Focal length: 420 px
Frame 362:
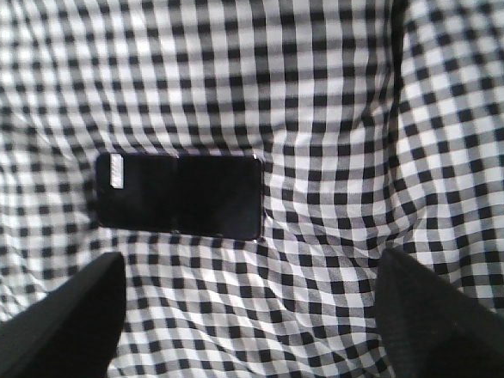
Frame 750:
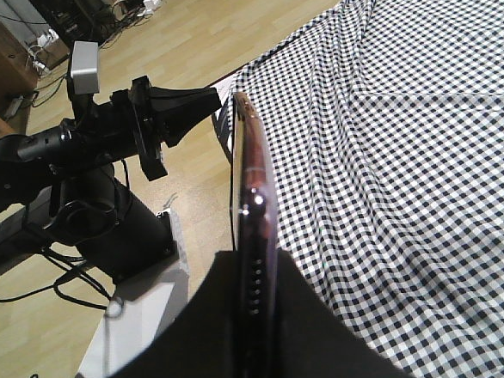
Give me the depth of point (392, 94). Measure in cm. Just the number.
95.3
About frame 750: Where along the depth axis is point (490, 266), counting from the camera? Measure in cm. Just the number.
65.3
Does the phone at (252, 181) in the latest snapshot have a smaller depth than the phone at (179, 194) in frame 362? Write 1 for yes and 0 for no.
1
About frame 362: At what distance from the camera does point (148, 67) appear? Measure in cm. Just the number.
34.6
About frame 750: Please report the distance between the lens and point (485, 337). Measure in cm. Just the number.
59.7
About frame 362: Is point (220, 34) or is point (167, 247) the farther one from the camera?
point (167, 247)
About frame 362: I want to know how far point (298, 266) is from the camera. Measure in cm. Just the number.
35.6
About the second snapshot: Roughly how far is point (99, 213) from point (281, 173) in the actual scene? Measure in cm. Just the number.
53.0
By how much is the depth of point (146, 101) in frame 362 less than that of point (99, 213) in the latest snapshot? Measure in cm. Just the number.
10.4
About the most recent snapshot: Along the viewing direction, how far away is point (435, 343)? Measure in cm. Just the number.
61.7
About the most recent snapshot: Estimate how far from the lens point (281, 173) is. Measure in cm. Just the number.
93.6
